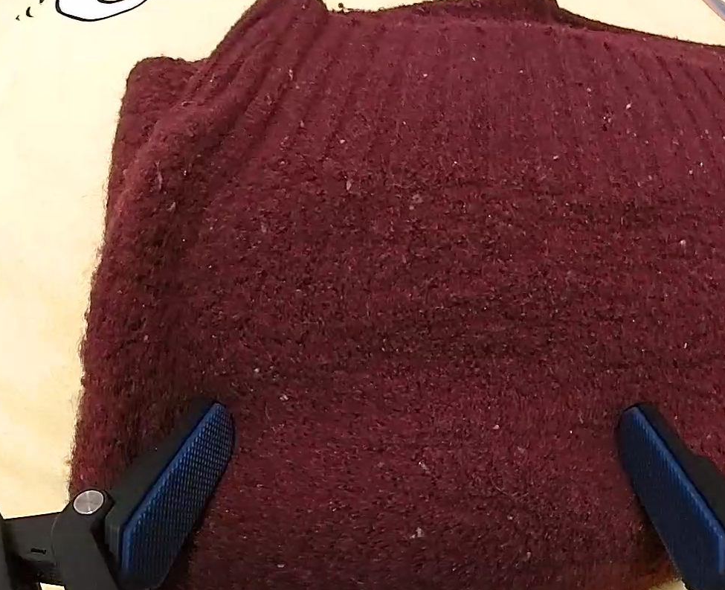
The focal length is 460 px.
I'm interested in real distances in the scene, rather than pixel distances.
How distant is the point at x=707, y=385 from the point at x=447, y=190?

Somewhere around 9.2cm.

Which one is closer up, the point at x=641, y=45 or the point at x=190, y=128?

The point at x=190, y=128 is closer.

What depth does the camera see the point at x=234, y=453 at?

Roughly 10.3cm.

Please report the distance between the lens and the point at x=707, y=385.

Its depth is about 9.7cm.

Distance of the point at x=349, y=393 from the lens?

About 10.6cm.

dist the point at x=234, y=453 to the point at x=641, y=45?

Approximately 21.5cm.

Distance from the point at x=269, y=521 to the point at x=190, y=128?

I get 11.1cm.

What distance is the point at x=447, y=190 from the camera at?

Maybe 11.9cm.

